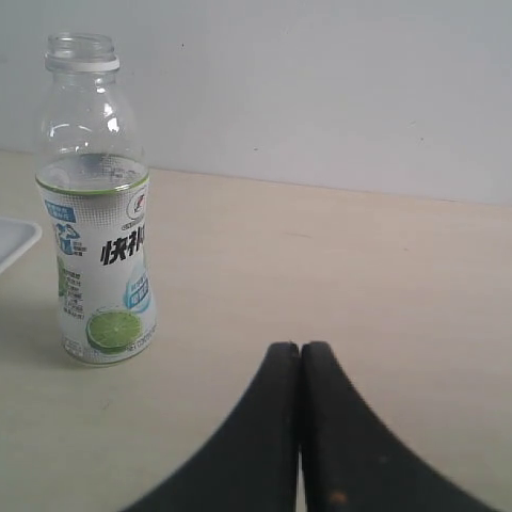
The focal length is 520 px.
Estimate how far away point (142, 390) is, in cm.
36.9
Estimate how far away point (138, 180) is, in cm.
33.9
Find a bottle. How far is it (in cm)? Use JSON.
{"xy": [91, 173], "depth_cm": 32.0}
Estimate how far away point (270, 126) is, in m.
0.679
